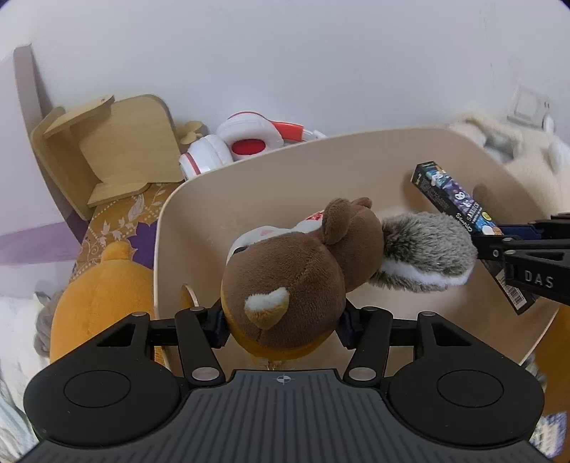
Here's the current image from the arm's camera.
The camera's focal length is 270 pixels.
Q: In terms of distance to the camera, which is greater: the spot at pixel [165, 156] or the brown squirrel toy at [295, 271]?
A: As for the spot at pixel [165, 156] and the brown squirrel toy at [295, 271], the farther away is the spot at pixel [165, 156].
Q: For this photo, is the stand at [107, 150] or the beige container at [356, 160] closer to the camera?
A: Between the stand at [107, 150] and the beige container at [356, 160], the one that comes first in depth is the beige container.
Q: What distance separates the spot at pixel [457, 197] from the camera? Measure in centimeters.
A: The depth of the spot at pixel [457, 197] is 18.6 centimetres.
